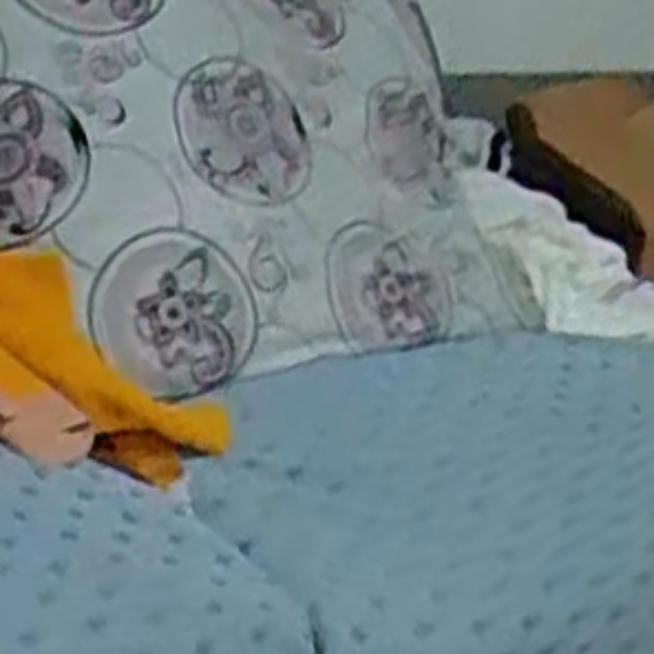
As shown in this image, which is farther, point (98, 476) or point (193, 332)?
point (193, 332)

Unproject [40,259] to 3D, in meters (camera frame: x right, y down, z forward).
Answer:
(-0.302, -0.071, 1.494)

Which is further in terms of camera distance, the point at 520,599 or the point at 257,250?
the point at 257,250

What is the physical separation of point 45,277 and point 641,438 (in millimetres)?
676

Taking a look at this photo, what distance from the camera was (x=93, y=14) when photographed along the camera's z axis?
1593 mm

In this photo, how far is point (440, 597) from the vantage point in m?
1.311

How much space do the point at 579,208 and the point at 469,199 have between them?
198mm

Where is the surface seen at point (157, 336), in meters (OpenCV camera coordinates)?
(-0.184, 0.011, 1.551)

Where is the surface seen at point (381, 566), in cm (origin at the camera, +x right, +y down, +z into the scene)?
(5.1, 22.7, 135.5)

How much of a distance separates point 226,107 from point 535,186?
655mm

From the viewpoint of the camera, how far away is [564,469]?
148.8 centimetres

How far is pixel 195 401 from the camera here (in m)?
1.575

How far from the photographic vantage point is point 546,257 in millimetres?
2077

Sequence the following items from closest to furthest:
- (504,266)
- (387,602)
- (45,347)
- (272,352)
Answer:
(387,602) → (45,347) → (272,352) → (504,266)

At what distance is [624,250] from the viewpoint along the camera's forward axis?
2160 mm

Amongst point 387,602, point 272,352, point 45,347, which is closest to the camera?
point 387,602

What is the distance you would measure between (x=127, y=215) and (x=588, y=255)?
0.832 meters

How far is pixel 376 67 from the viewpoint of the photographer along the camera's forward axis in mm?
1848

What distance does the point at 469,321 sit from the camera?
176.9 centimetres

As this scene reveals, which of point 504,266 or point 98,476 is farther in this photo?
point 504,266

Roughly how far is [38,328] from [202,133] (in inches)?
11.90

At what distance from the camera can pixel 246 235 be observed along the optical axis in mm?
1614

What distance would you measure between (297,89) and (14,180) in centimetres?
38.9
